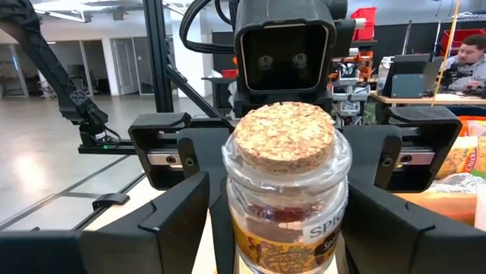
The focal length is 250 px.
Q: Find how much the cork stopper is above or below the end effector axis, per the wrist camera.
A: Up: 3 centimeters.
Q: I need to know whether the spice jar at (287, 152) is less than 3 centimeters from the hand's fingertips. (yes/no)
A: No.
